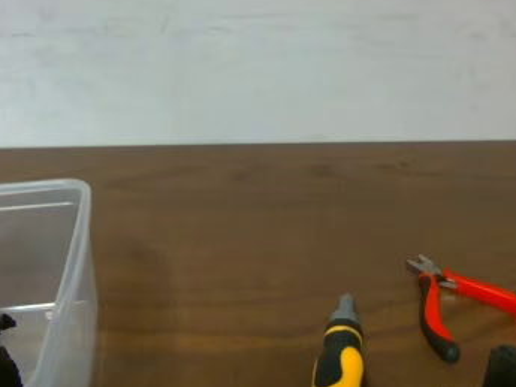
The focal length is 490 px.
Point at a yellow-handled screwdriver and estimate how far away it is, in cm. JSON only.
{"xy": [338, 365], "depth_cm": 27.3}
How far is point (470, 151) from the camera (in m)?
0.591
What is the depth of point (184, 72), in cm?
56.4
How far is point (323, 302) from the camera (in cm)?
36.1
